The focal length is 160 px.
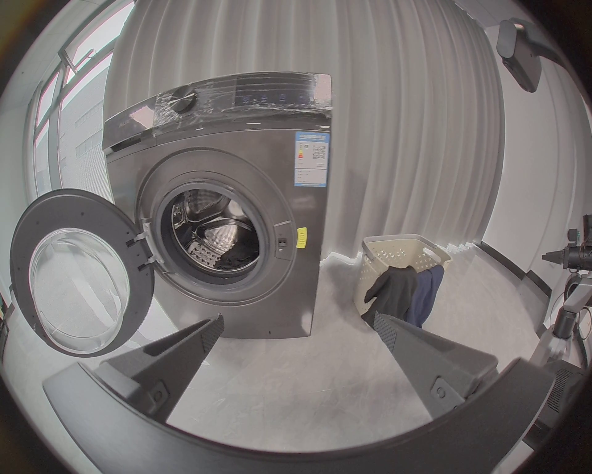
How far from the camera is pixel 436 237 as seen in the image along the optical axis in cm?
110.6

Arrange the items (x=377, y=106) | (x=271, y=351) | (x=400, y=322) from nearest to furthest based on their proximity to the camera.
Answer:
(x=400, y=322), (x=271, y=351), (x=377, y=106)

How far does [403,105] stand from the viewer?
2.093ft

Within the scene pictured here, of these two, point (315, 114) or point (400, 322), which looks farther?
point (315, 114)

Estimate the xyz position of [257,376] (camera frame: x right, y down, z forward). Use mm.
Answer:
(-137, 505, 452)

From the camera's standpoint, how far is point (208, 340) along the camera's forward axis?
79 mm

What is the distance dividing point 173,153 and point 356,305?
35.06 inches

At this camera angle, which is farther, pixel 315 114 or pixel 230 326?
pixel 230 326

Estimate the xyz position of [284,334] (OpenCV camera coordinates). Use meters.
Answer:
(-0.044, 0.385, 0.567)

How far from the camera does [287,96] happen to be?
0.236 meters

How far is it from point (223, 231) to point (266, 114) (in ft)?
1.784

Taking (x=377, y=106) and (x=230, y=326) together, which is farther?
(x=377, y=106)

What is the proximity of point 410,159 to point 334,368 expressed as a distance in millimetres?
1207

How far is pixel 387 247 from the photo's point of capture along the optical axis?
2.327ft

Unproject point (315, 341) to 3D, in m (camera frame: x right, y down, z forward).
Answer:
(0.084, 0.438, 0.590)

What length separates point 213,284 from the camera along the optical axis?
44.1 cm

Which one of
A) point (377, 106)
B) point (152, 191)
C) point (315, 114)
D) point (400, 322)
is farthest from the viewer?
point (377, 106)

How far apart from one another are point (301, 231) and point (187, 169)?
29.6 cm

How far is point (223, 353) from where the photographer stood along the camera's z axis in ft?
1.695

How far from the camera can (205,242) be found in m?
0.684

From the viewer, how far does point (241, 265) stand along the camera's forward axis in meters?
0.551

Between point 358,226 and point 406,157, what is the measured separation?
54.6 cm

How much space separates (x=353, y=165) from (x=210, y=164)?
81.8cm
